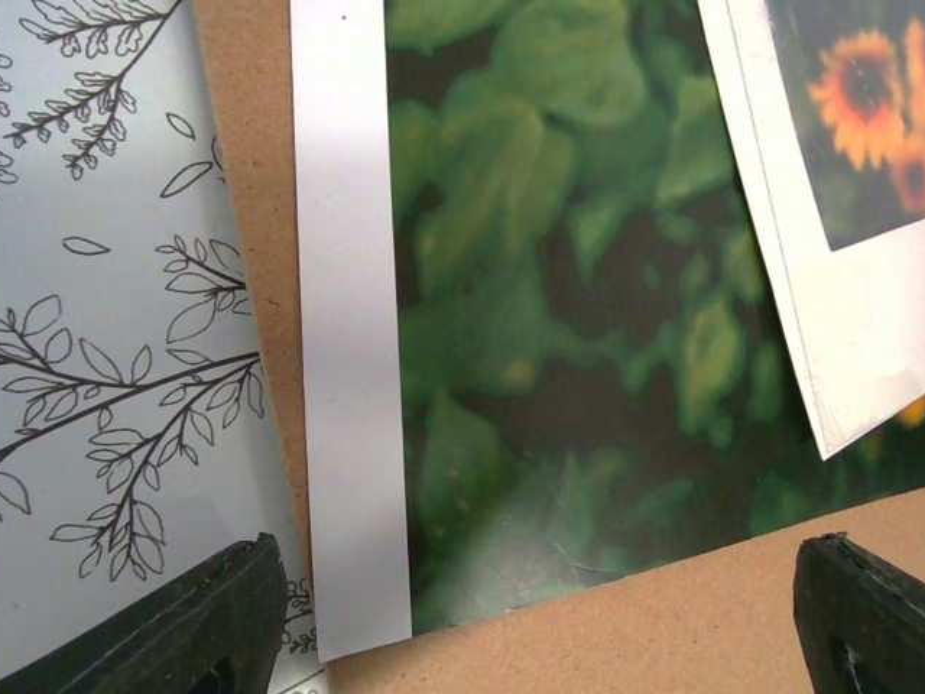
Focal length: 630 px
(1) The brown backing board located at (682, 629) is to the right of the end effector, true?
1. No 2. Yes
Solution: 2
(2) What advance is still needed to bring the fingertips level with the brown backing board located at (682, 629)?
1. 3 centimeters 2. 2 centimeters 3. 7 centimeters
Solution: 1
(3) Gripper-frame vertical error to the brown backing board located at (682, 629)?
1. 5 centimeters down 2. 5 centimeters up
Solution: 1
